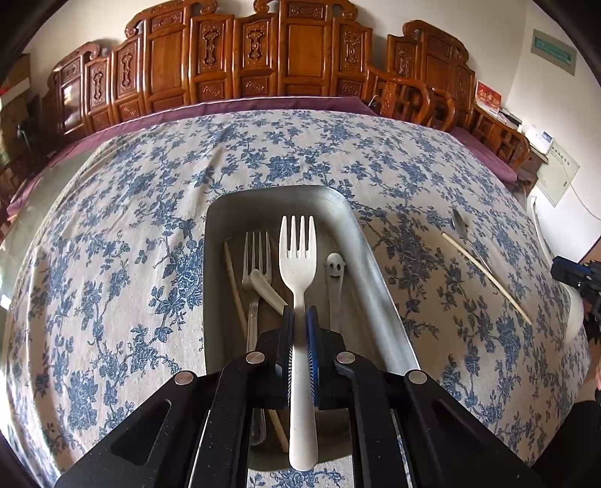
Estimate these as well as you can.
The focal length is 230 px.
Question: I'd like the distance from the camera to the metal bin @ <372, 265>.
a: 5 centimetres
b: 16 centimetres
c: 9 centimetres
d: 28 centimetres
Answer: b

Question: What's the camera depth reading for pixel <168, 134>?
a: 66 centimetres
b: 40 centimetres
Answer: b

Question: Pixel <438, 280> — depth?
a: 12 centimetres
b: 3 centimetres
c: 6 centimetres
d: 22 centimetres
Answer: d

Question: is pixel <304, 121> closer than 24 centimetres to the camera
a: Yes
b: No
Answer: b

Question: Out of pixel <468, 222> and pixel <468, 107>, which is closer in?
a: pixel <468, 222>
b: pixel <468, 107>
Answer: a

